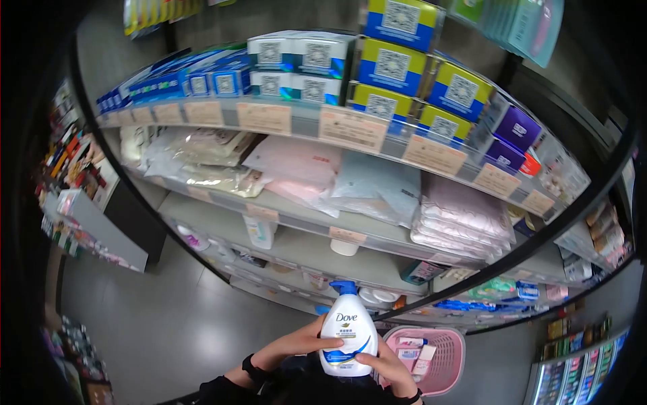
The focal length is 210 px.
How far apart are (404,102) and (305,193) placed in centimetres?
20.8

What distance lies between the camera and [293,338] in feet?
1.080

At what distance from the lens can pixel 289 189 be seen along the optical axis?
0.317m

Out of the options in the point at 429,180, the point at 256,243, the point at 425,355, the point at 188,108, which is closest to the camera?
the point at 188,108

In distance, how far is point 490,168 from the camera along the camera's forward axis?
15.1 cm

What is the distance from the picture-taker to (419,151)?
0.534 feet

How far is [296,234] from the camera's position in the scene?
535 mm

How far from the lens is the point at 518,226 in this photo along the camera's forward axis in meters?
0.343

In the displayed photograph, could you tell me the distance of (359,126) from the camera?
0.159 meters

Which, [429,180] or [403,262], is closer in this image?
[429,180]

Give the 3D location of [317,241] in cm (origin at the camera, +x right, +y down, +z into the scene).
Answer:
(-4.4, 7.6, 53.6)

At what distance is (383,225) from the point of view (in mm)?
322

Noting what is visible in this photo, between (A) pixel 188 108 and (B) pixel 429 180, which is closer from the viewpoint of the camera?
(A) pixel 188 108

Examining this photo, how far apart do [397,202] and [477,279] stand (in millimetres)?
250

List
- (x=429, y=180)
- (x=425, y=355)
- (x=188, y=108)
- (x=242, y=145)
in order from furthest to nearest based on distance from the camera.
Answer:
(x=425, y=355)
(x=429, y=180)
(x=242, y=145)
(x=188, y=108)

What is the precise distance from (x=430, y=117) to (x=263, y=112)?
144mm

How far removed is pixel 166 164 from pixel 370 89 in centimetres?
39.4

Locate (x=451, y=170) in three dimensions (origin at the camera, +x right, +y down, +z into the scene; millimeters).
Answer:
(108, -39, 168)

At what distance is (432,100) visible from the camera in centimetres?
13.1

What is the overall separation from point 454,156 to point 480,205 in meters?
0.162

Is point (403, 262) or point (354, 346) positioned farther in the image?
point (403, 262)

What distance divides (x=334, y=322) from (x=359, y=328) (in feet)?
0.161

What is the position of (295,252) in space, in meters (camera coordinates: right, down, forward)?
(-0.097, 0.102, 0.507)
